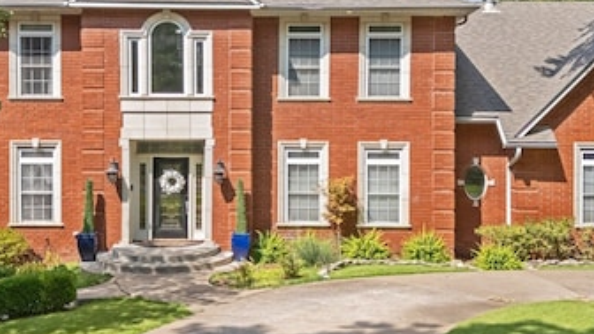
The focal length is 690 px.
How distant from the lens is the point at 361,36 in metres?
19.0

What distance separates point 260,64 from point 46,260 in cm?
775

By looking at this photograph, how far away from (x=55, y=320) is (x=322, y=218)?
836 cm

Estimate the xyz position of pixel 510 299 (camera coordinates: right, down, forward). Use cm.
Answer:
(420, 260, 1389)

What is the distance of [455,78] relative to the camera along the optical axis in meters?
19.8

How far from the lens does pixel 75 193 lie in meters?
19.0

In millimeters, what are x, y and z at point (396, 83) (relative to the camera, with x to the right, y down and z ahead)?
(2776, -2321, 19216)

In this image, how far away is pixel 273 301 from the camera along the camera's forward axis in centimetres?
1388

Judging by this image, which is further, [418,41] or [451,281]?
[418,41]

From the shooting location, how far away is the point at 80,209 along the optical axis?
62.2 feet

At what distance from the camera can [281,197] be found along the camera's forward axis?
19.3 meters

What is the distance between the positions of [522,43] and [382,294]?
1153 centimetres

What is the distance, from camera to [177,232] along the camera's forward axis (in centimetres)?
1955

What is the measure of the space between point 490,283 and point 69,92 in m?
12.0

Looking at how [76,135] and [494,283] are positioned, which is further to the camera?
[76,135]

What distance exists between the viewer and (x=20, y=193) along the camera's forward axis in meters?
19.0

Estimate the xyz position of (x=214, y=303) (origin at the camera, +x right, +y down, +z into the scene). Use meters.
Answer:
(-1.64, 2.70, 13.98)

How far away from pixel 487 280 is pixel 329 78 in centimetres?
686

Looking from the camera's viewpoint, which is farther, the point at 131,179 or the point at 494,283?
the point at 131,179

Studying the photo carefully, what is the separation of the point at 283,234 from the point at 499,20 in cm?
1070

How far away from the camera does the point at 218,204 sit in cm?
1891
